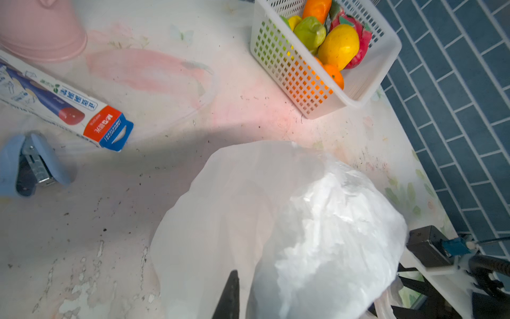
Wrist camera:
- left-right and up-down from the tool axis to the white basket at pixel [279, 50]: 5.3 cm right, 12.4 cm up
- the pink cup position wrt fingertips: 23.8 cm left, 12.8 cm up, 19.0 cm forward
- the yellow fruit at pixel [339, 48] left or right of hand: Right
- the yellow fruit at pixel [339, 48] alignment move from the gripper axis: 17.7 cm right, 13.1 cm up
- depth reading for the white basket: 31.9 cm
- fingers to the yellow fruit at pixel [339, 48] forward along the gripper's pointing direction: 35.3 cm
